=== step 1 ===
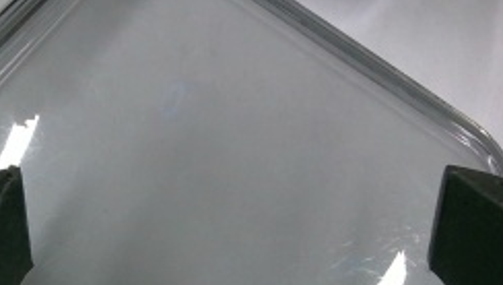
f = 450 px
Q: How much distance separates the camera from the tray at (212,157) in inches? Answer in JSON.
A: {"answer_in": 6.0}
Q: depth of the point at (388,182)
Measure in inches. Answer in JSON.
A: {"answer_in": 7.1}
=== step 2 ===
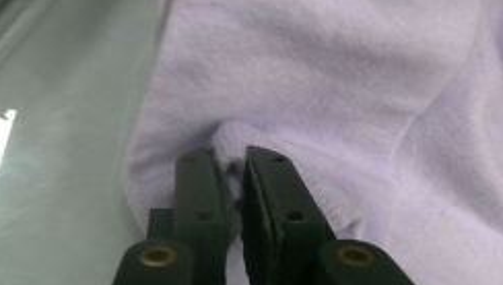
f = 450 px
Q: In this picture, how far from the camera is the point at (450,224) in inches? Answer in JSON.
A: {"answer_in": 5.2}
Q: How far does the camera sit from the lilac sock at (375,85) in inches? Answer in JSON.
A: {"answer_in": 4.3}
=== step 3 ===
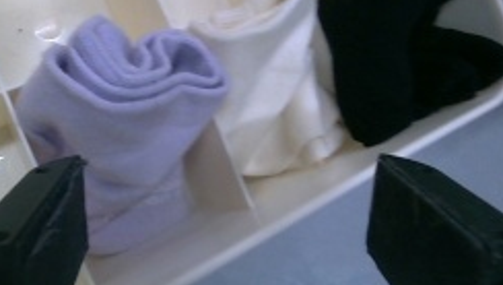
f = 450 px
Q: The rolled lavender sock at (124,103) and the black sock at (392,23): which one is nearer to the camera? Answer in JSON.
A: {"answer": "rolled lavender sock"}
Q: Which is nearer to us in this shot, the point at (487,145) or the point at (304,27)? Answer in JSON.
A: {"answer": "point at (304,27)"}
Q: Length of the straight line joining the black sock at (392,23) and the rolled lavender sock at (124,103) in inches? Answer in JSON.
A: {"answer_in": 3.9}
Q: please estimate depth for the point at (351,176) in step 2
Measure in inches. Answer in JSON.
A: {"answer_in": 4.6}
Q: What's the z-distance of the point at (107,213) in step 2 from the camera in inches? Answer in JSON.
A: {"answer_in": 4.6}
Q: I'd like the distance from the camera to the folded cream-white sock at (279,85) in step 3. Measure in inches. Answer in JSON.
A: {"answer_in": 6.5}
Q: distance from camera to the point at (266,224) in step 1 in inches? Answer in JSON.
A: {"answer_in": 6.0}
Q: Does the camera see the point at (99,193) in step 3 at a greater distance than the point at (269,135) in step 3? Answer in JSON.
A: {"answer": false}
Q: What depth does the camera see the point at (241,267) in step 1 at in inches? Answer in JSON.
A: {"answer_in": 5.6}
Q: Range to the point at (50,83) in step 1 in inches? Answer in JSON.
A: {"answer_in": 5.4}
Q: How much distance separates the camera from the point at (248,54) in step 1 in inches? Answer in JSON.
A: {"answer_in": 7.0}
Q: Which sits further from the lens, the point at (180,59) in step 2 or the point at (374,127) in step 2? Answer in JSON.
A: {"answer": "point at (374,127) in step 2"}
